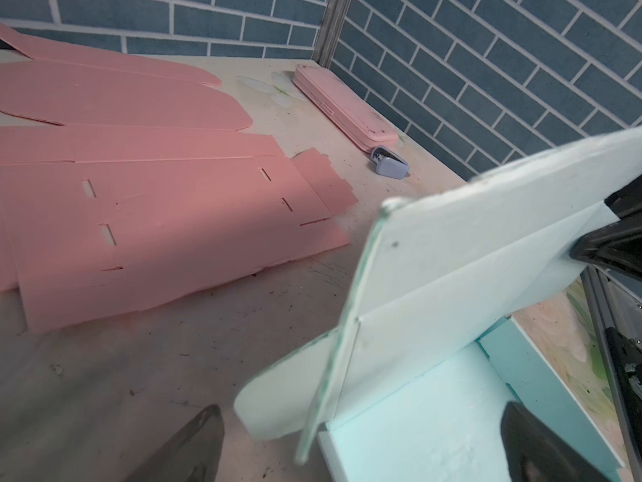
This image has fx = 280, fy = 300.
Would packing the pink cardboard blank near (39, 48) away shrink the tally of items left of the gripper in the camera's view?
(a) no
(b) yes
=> (b)
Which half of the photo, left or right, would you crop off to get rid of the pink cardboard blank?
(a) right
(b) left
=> (b)
